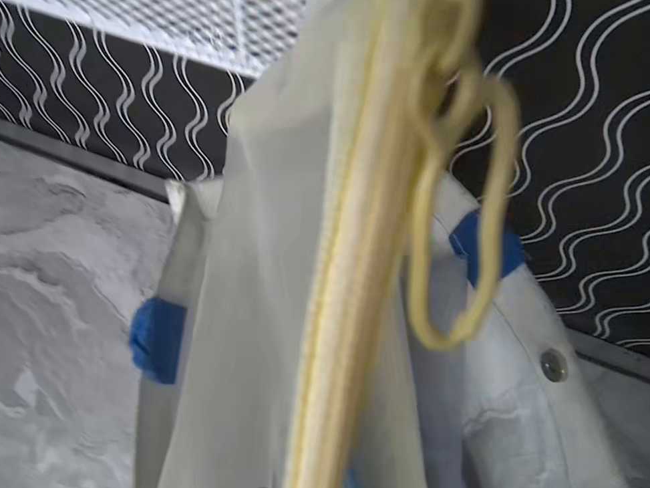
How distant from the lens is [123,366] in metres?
0.415

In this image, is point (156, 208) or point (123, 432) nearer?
point (123, 432)

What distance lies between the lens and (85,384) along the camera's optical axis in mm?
403

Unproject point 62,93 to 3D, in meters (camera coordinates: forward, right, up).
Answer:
(0.475, -0.291, 0.153)

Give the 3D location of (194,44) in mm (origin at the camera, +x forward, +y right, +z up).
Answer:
(182, -54, 75)

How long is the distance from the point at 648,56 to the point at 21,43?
52.3 centimetres

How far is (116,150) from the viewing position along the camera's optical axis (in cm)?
52.2

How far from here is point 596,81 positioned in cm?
29.6

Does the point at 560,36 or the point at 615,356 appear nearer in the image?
the point at 560,36

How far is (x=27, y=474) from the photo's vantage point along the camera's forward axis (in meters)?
0.363

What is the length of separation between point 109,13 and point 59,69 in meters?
0.334

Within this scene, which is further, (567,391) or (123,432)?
(123,432)

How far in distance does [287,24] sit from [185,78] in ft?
0.906

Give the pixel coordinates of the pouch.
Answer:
[270,356]

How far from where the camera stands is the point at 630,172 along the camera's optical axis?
336mm

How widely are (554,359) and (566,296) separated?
25.7 centimetres

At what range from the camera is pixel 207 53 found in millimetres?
184

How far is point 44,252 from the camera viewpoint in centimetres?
45.9
